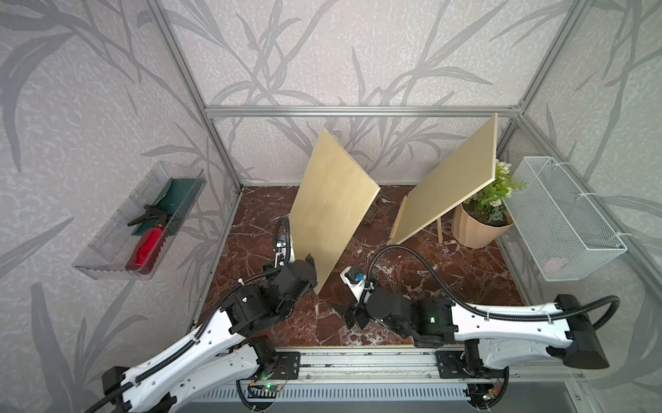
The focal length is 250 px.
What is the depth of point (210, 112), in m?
0.95
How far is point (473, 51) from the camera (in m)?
0.83
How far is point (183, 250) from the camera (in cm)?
87.9
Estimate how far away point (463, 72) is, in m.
0.88
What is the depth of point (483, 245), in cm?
100.7
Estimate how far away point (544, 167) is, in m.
0.83
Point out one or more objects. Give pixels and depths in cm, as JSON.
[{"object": "beige ribbed flower pot", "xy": [469, 231], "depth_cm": 92.4}, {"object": "pink item in basket", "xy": [550, 266], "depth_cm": 73.1}, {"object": "green flat sheet", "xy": [177, 195], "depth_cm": 77.6}, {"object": "green white-flowered plant", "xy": [489, 205], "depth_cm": 94.2}, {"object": "aluminium frame rails", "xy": [571, 175], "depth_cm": 74.2}, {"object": "white wire mesh basket", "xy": [562, 224], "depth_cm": 65.1}]
